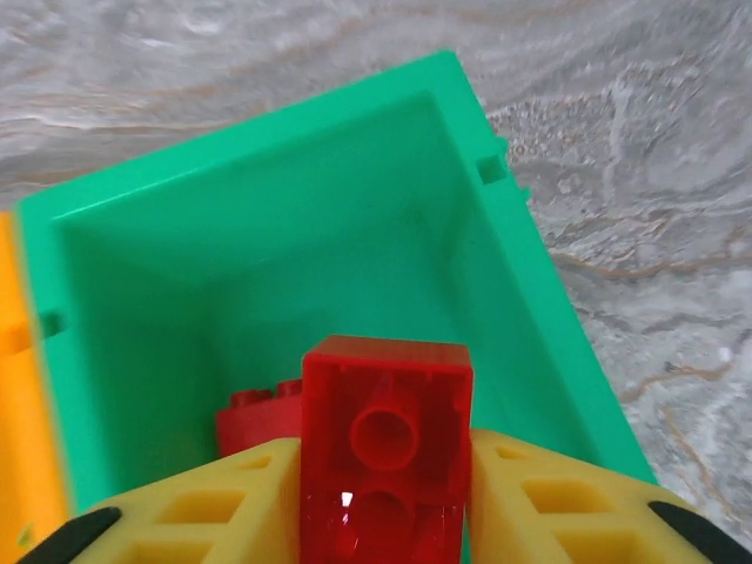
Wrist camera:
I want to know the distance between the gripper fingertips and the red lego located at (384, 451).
The gap is 1.3 centimeters.

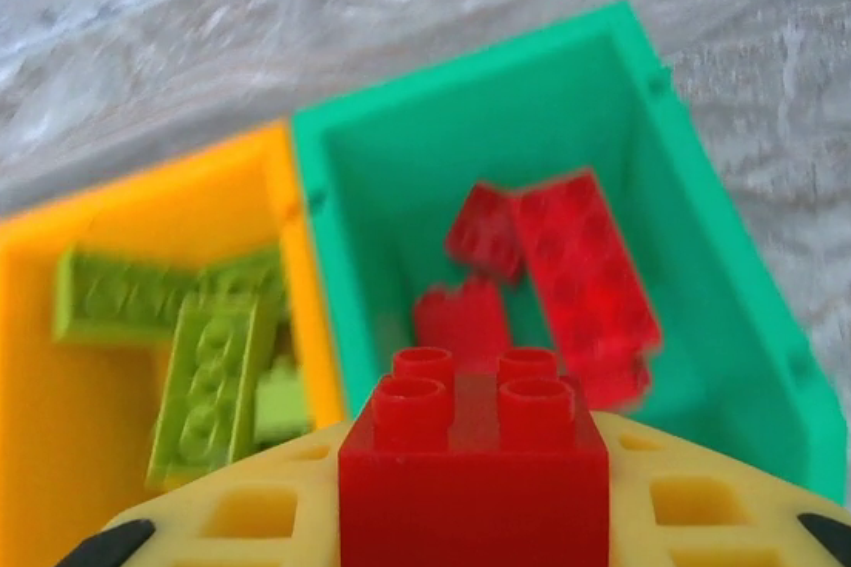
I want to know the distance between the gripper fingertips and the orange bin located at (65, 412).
The gap is 18.7 centimeters.

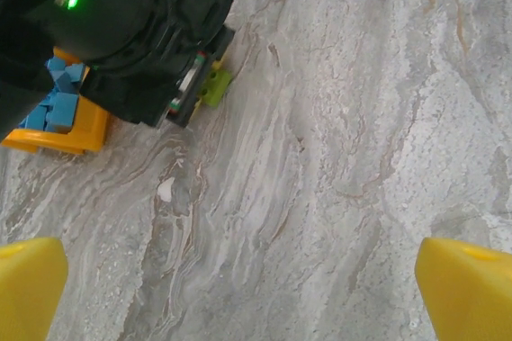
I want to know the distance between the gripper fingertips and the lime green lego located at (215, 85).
The gap is 22.3 centimeters.

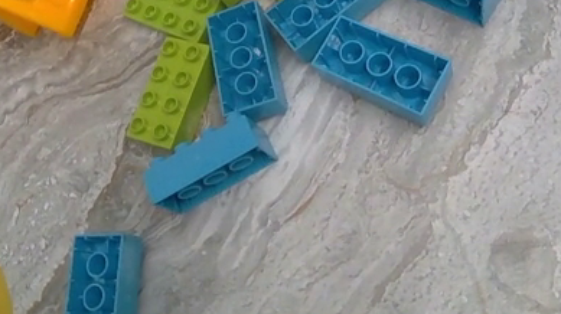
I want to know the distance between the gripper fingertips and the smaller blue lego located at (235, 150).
The gap is 19.2 centimeters.

